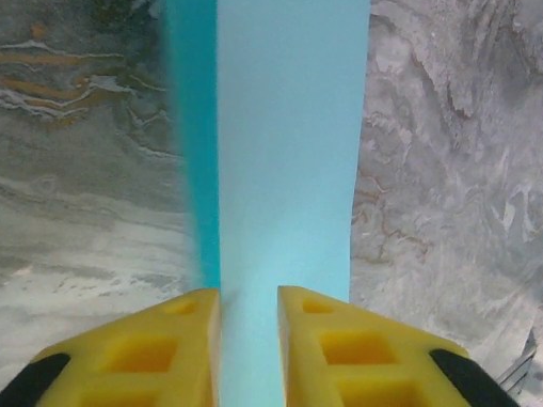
how much distance between gripper fingers and the sheet at pixel (288, 108)
In centimetres, please. Roughly is fine.
Answer:
7
